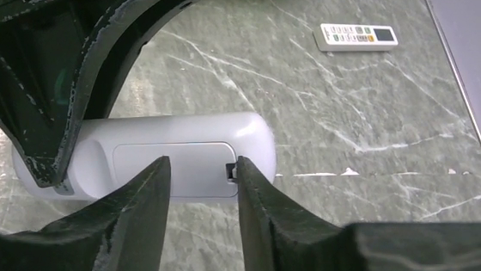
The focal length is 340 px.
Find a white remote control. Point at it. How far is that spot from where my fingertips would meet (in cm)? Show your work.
Where the fingertips would meet: pixel (202, 166), depth ≈ 14.9 cm
White remote control: pixel (334, 38), depth ≈ 48.2 cm
Ahead = object depth − fingertip depth = 48.2 − 14.9 = 33.3 cm
Right of the fingertips ≈ 17.7 cm
Down from the fingertips ≈ -14.2 cm
Distance = √(ahead² + right² + down²) = √(33.3² + 17.7² + (-14.2)²) = 40.3 cm
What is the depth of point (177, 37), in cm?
40.5
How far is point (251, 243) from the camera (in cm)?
9.1
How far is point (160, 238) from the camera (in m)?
0.125
